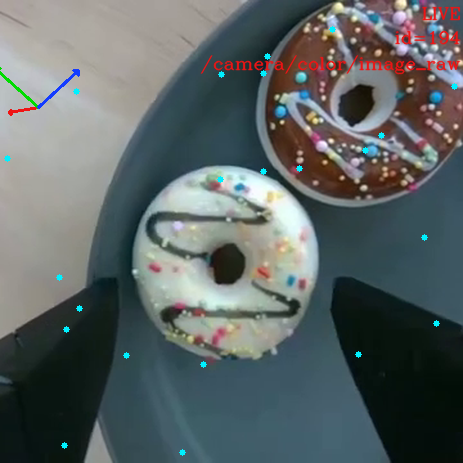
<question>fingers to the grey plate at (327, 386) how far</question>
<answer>Roughly 3.8 cm.</answer>
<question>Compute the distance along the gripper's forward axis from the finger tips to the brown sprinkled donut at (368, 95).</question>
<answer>Roughly 1.2 cm.</answer>
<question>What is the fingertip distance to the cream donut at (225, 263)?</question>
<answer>Roughly 1.0 cm.</answer>
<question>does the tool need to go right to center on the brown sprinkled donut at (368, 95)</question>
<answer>Yes.</answer>
